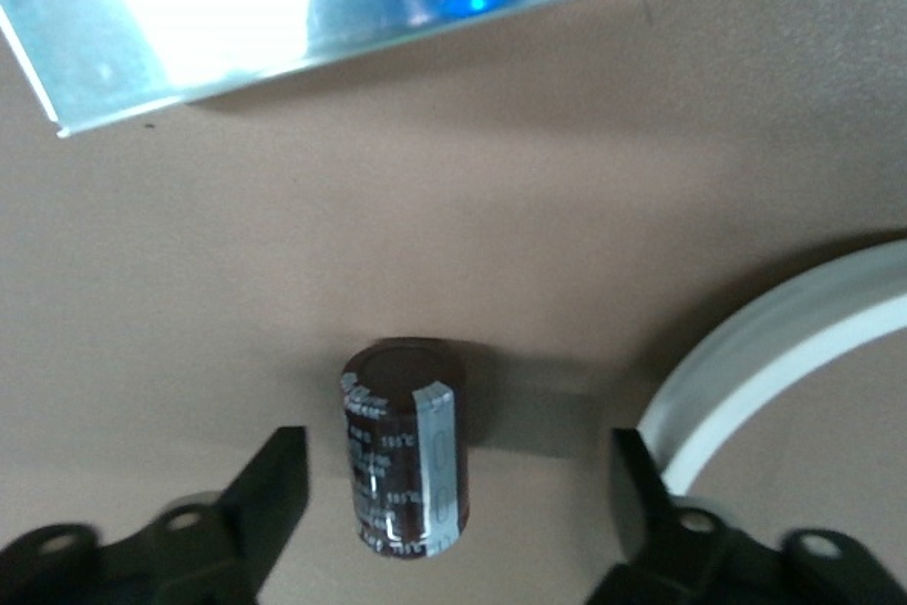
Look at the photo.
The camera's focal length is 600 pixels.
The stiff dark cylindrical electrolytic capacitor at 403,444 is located 0.040 m from the end effector's fingertips.
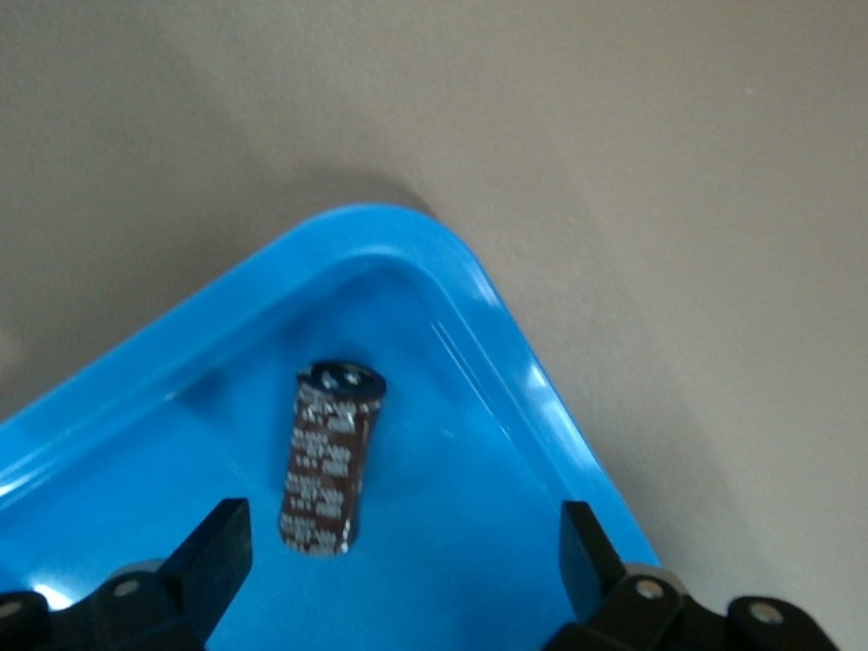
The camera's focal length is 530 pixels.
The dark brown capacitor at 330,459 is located 0.032 m from the end effector's fingertips.
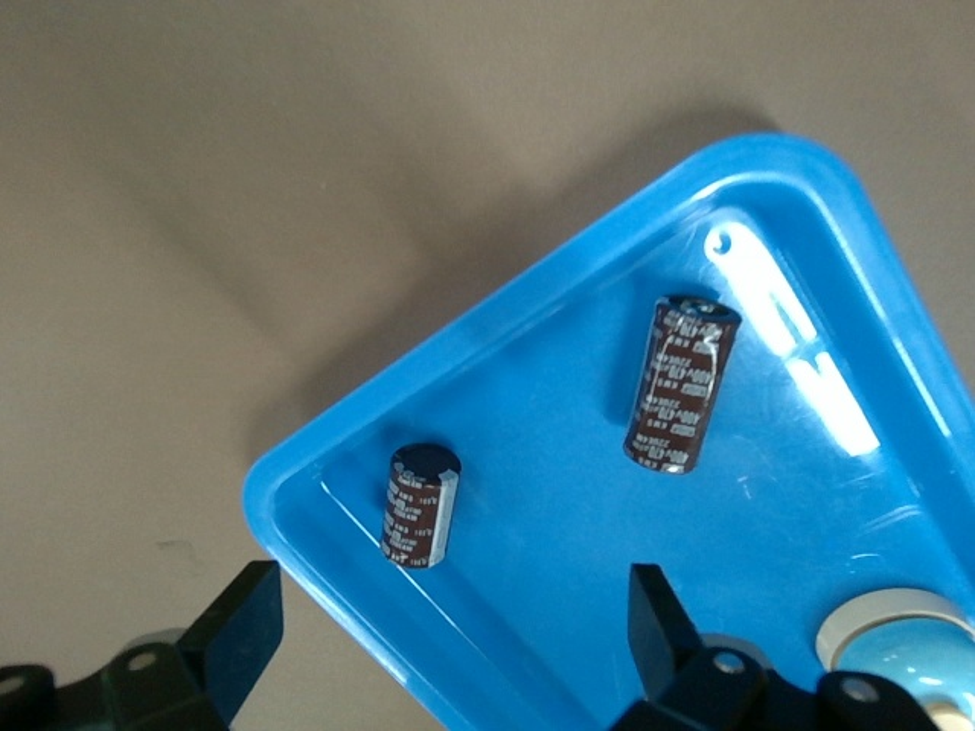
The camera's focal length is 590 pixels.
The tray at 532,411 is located 0.098 m from the end effector's fingertips.
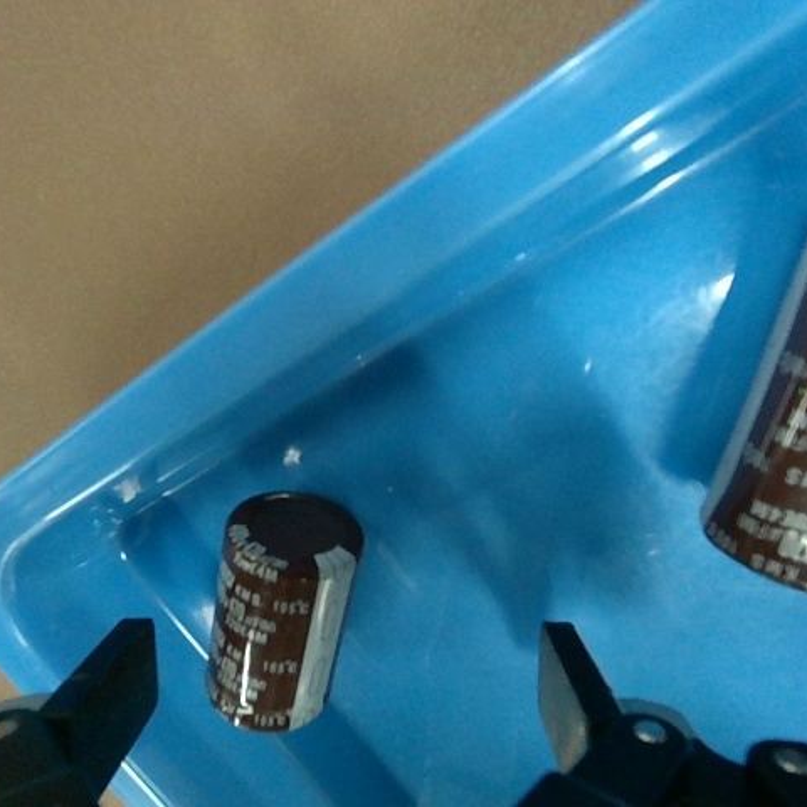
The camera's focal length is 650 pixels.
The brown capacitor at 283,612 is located 0.043 m from the end effector's fingertips.
